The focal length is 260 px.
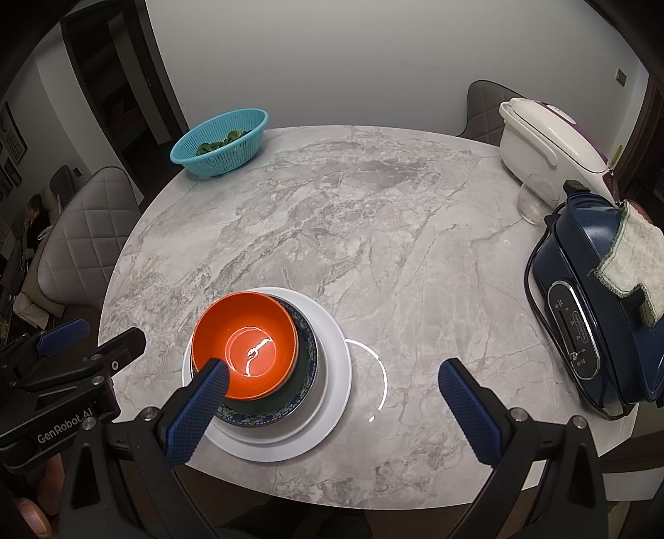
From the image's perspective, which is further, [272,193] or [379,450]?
[272,193]

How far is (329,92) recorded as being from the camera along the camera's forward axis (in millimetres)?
802

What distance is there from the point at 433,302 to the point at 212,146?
24.69 inches

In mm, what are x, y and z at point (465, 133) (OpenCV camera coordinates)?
(614, -692, 913)

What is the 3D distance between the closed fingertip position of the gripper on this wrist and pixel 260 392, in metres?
0.132

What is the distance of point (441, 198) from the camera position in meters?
0.423

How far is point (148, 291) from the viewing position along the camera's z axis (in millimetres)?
365

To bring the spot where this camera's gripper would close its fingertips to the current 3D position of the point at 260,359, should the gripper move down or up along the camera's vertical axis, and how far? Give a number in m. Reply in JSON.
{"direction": "down", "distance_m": 0.042}

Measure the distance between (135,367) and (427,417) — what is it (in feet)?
1.397

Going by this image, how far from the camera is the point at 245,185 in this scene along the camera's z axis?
475 mm

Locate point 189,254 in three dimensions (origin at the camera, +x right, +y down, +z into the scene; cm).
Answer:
(-25.4, -5.1, 39.7)

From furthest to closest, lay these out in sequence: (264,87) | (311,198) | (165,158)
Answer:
(165,158), (264,87), (311,198)

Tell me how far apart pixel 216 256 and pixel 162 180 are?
211.9cm

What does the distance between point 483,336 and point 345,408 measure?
7.96 inches

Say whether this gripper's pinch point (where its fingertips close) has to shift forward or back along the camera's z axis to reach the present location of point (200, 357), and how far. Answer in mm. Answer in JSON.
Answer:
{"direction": "forward", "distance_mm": 100}

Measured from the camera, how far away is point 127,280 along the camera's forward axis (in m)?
0.381

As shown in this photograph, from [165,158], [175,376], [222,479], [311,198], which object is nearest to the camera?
[222,479]

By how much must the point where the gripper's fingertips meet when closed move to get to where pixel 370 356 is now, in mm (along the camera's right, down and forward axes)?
(44, 52, 166)

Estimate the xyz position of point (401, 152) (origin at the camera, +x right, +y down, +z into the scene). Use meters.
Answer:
(0.153, -0.291, 0.501)

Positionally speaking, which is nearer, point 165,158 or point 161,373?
point 161,373

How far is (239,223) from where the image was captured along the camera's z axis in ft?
1.384

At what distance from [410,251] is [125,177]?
847mm

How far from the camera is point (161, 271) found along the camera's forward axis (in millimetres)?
383

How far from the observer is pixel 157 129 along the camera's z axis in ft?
6.040

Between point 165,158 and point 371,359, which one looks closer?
point 371,359

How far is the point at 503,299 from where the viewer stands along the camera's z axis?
317mm

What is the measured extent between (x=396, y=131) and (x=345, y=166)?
21.7 centimetres
